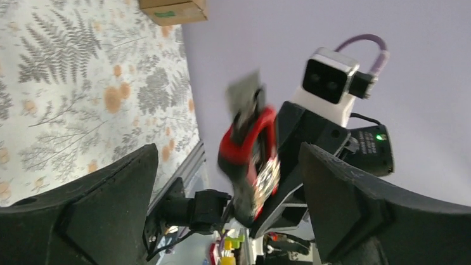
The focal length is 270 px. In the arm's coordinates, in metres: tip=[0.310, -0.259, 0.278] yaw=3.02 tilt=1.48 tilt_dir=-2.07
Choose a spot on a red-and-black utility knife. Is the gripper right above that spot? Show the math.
Red-and-black utility knife: pixel (248, 160)
Going straight down, the gripper lands at: (229, 150)
Offset right in the image ≈ -0.024 m (measured parallel to the ground, though from here the point appears right of the landing spot)
Offset up in the image ≈ -0.010 m
Image right, in the arm's axes = (cos(yaw), sin(yaw)) = (cos(3.02), sin(3.02)) = (-0.993, 0.121)
Image up, in the arm's axes = (-sin(yaw), cos(yaw)) = (-0.121, -0.993)
Move = offset right × image right + offset up × image up = -0.024 × (-0.993, 0.121) + (-0.010) × (-0.121, -0.993) = (0.025, 0.007) m
Goal = tip + move = (0.310, -0.259) + (0.025, 0.007) = (0.335, -0.252) m
Distance to move = √(0.025² + 0.007²) = 0.026 m
Lined up (within 0.02 m)? 0.026 ≥ 0.02, so no
